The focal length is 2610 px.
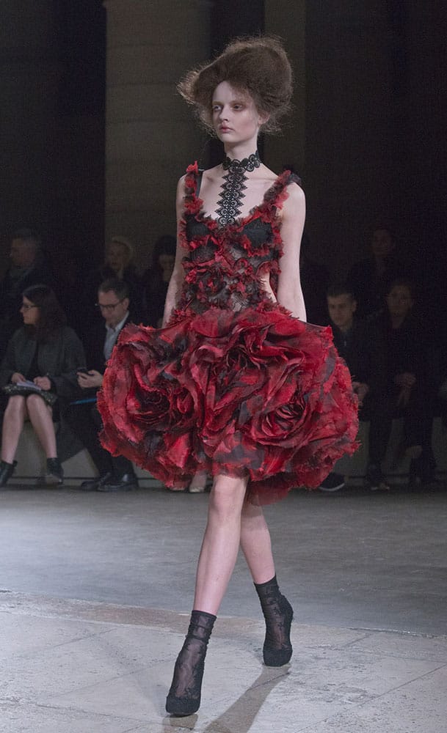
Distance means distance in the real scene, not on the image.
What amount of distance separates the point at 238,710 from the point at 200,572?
1.69ft

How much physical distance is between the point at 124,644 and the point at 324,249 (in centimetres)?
1943

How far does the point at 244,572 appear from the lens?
11.6 metres

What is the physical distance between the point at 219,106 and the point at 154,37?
1792cm

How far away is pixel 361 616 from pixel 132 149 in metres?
16.8

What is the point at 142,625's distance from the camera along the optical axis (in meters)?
8.92

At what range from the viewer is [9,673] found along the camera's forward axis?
7.61 m

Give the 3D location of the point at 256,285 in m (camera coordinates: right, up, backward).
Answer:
(0.10, 0.24, -7.75)

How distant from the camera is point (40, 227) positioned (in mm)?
37656

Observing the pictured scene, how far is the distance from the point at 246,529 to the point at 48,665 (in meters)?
0.72

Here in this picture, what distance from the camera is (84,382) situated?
60.5 ft

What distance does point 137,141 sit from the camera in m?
26.0

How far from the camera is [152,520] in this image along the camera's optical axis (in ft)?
49.4

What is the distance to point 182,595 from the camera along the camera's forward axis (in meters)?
10.5

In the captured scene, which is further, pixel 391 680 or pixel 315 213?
pixel 315 213

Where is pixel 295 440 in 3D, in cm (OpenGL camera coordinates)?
(20, -21, -729)

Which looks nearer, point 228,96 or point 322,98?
point 228,96

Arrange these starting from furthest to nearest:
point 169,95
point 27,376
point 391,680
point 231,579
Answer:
point 169,95, point 27,376, point 231,579, point 391,680

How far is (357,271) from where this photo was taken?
20.2 meters

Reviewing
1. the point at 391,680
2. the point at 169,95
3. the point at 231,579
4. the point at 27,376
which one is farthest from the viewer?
the point at 169,95

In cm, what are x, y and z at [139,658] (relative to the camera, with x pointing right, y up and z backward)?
(-26, -90, -800)

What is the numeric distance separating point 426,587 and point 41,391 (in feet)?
26.5

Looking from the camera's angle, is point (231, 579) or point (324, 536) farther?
point (324, 536)
